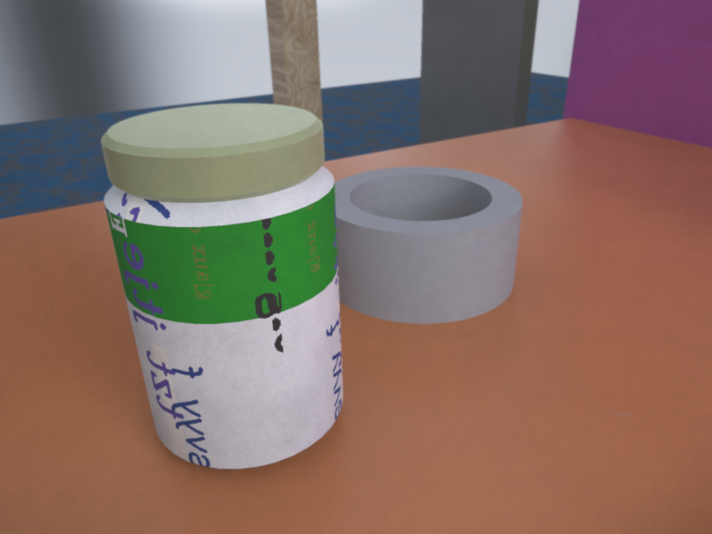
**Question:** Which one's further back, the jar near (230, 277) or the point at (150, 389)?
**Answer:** the point at (150, 389)

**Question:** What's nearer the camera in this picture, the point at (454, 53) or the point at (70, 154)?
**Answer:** the point at (454, 53)

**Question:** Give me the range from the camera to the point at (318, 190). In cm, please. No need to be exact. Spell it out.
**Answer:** seventeen centimetres

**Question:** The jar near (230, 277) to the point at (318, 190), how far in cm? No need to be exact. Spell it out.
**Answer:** four centimetres

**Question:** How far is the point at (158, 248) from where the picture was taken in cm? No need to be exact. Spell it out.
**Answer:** sixteen centimetres

